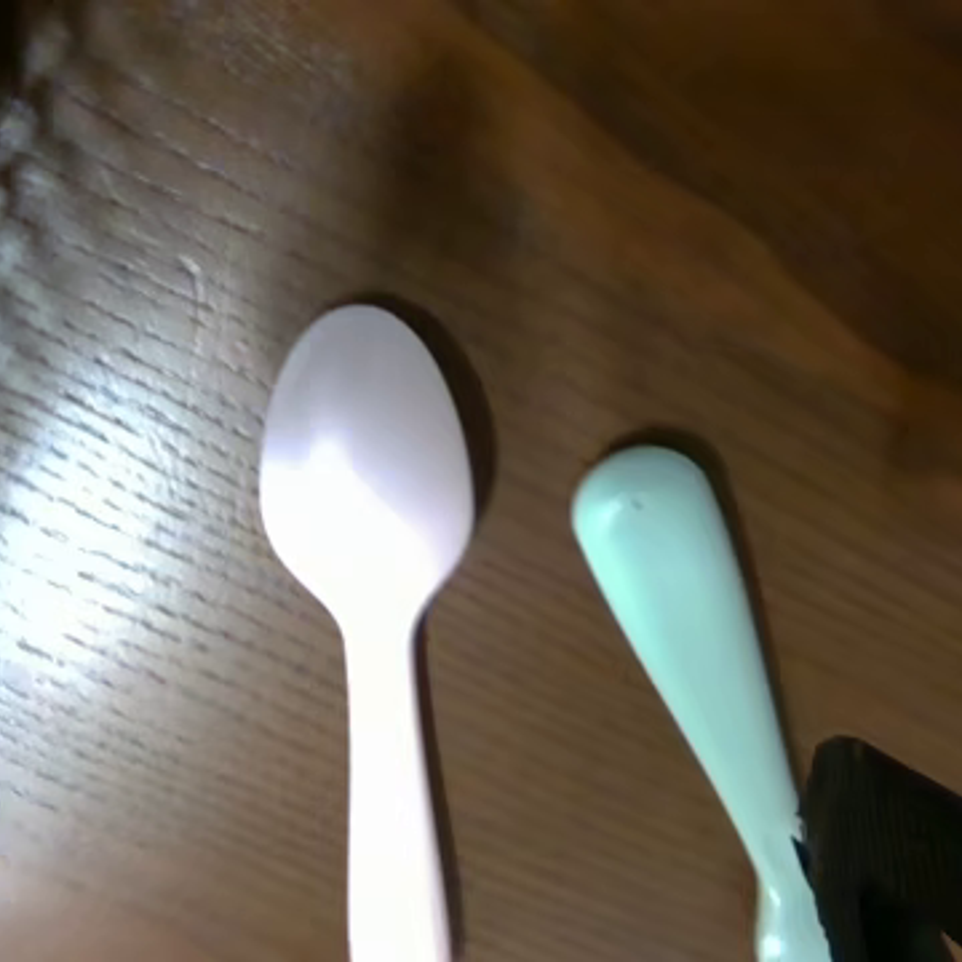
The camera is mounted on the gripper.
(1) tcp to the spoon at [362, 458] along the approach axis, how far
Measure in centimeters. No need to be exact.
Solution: Approx. 6 cm.
